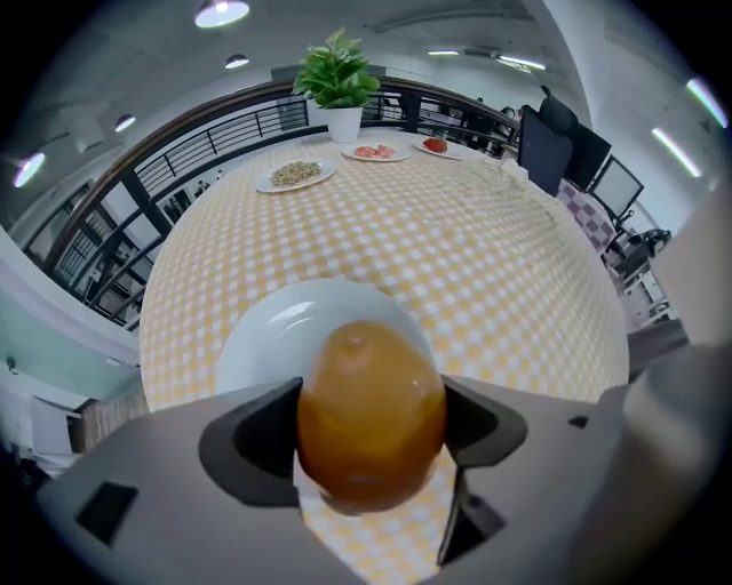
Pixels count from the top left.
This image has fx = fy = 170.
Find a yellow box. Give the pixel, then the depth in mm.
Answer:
I can't find the yellow box in this picture.
How far is the surface at (375, 405) from me, looking through this camera?
Answer:
65 mm
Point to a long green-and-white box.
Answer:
The camera can't see the long green-and-white box from here.
Find a white plate. Give the pixel, then the depth in mm.
Answer:
(269, 338), 128 mm
